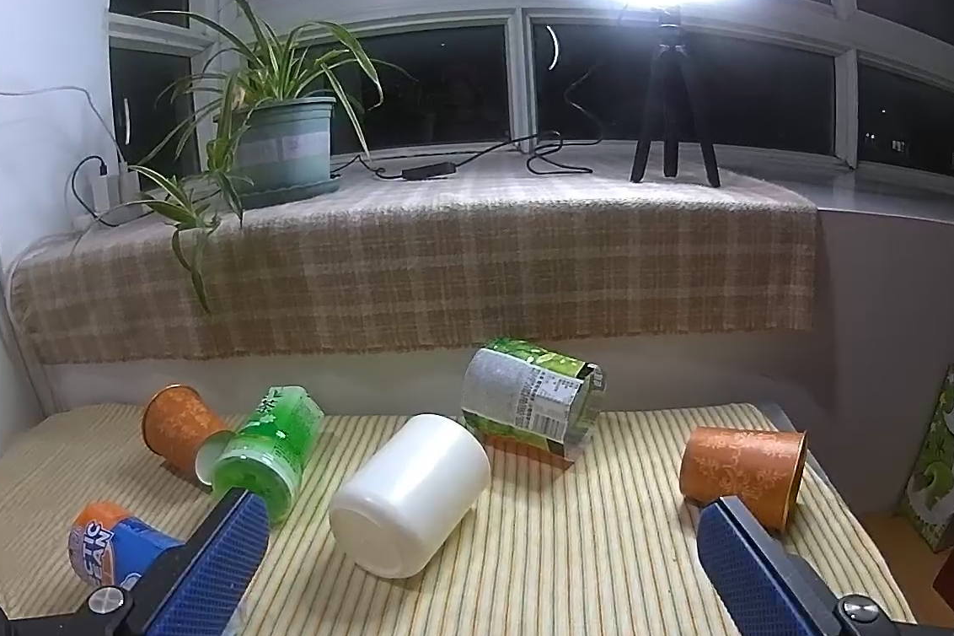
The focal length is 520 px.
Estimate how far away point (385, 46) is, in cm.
105.2
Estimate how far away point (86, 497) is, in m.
0.359
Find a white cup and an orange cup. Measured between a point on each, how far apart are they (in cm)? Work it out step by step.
White cup: pixel (397, 510), depth: about 27.9 cm
Orange cup: pixel (758, 468), depth: about 29.5 cm
Difference across the image: about 22.8 cm
Depth difference = 29.5 - 27.9 = 1.6 cm
Straight-line distance = sqrt(difference across the image^2 + depth difference^2) = sqrt(22.8^2 + 1.6^2) = 22.9 cm
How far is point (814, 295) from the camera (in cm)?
44.8
